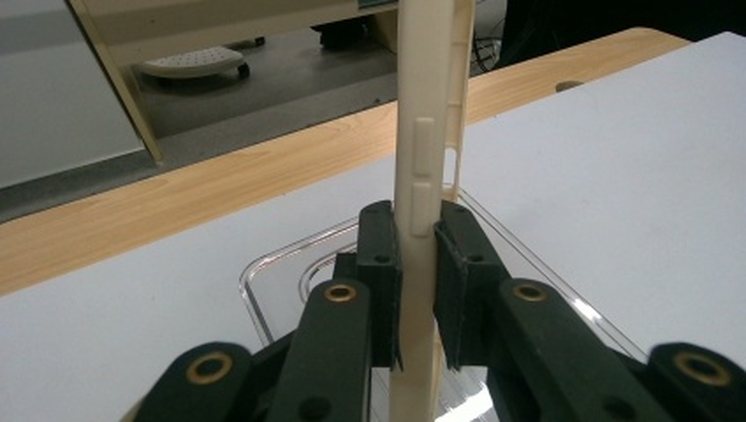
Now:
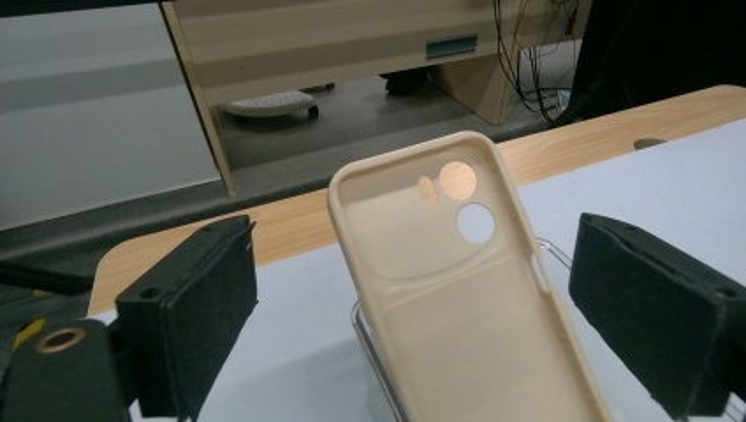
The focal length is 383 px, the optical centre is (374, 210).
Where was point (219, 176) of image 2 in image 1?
[142, 146]
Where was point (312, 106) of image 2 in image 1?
[241, 64]
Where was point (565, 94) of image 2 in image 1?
[499, 43]
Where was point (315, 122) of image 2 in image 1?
[247, 81]
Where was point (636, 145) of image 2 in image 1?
[557, 87]
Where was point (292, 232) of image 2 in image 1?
[205, 199]
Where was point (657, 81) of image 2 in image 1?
[583, 28]
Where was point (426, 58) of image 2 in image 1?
[359, 8]
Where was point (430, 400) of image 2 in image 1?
hidden
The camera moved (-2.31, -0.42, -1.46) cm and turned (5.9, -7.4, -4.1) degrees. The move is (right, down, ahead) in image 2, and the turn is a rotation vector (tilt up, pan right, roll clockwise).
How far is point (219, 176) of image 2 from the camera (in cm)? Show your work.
In image 1: (142, 146)
Lens distortion: small
Without the rotation = (142, 146) rotated by (-5.9, 7.4, 4.1) degrees = (211, 175)
Disparity in x = 211 - 219 = -8 px, too small to triangulate
Depth by eye ~ 133.2 cm
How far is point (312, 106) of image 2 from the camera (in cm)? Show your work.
In image 1: (241, 64)
Lens distortion: small
Without the rotation = (241, 64) rotated by (-5.9, 7.4, 4.1) degrees = (306, 105)
Disparity in x = 306 - 312 = -6 px, too small to triangulate
Depth by eye ~ 176.9 cm
